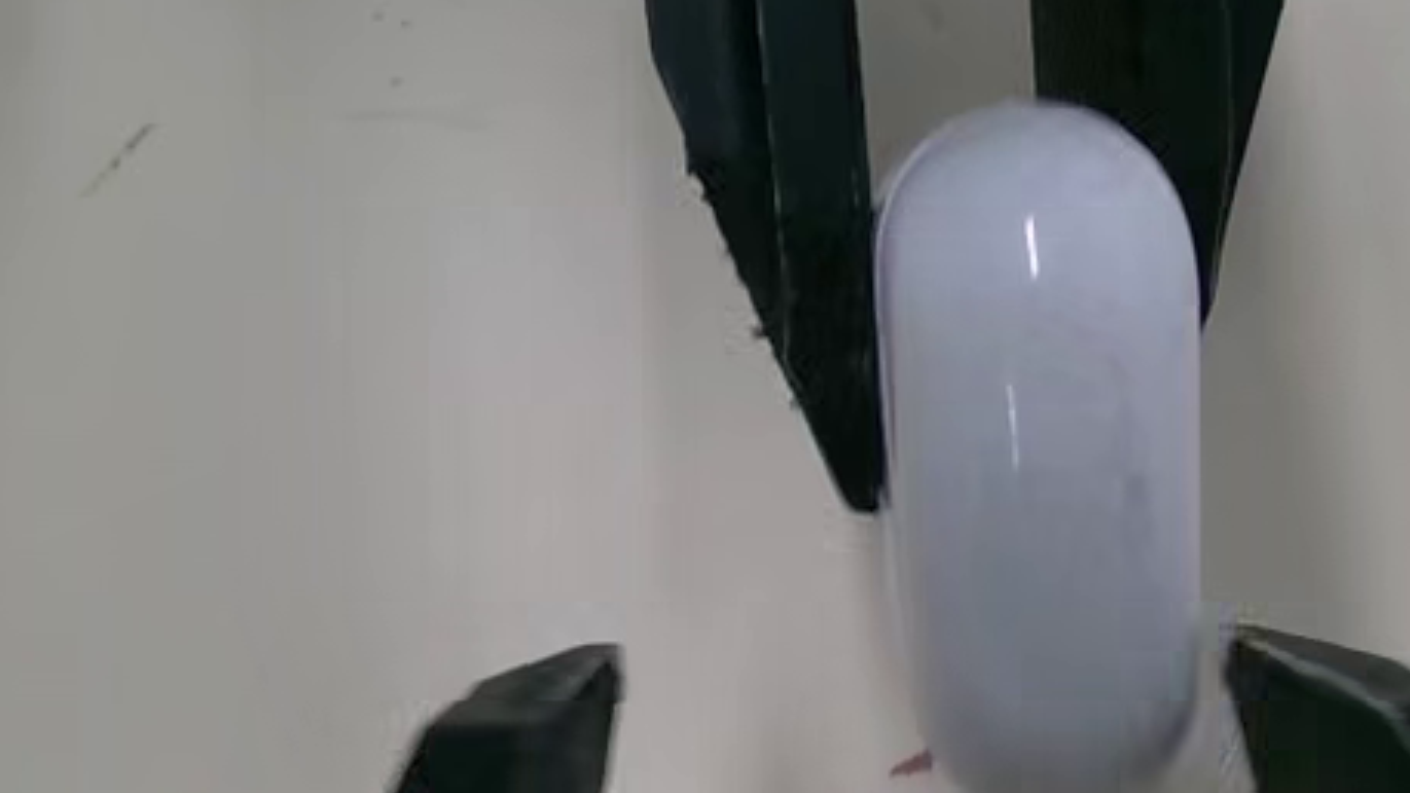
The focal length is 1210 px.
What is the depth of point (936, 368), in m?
0.084
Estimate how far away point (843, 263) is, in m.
0.093
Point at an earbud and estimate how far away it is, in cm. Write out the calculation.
Location: (1041, 288)
Edges: (891, 456), (1199, 453)
Span in pixels = √((1199 − 891)² + (456 − 453)²) = 308 px
Physical span ≈ 2.2 cm
Depth = focal length × physical span ÷ span in pixels = 1210 × 2.2 ÷ 308 = 8.6 cm
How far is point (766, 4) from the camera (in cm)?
8.9
